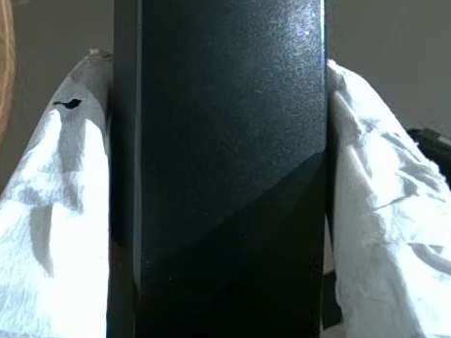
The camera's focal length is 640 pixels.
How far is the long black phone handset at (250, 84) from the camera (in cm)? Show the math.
Actual span ≈ 3.1 cm
Edge pixels: (114, 94), (325, 80)
Span in pixels = √((325 − 114)² + (94 − 80)²) = 211 px
Depth = focal length × actual span ÷ span in pixels = 640 × 3.1 ÷ 211 = 9.4 cm
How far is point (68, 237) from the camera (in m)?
0.075
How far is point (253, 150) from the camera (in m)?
0.093
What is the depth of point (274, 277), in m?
0.093
